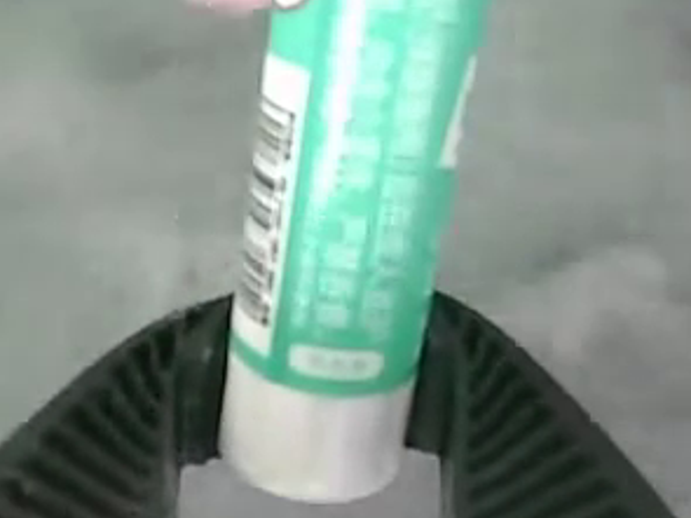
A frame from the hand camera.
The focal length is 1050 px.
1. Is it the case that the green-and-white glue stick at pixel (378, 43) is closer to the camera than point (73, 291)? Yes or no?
Yes
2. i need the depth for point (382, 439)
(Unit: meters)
Roughly 0.12 meters
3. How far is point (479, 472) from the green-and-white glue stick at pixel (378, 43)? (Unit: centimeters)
Roughly 4 centimeters
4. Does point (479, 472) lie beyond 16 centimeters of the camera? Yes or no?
No
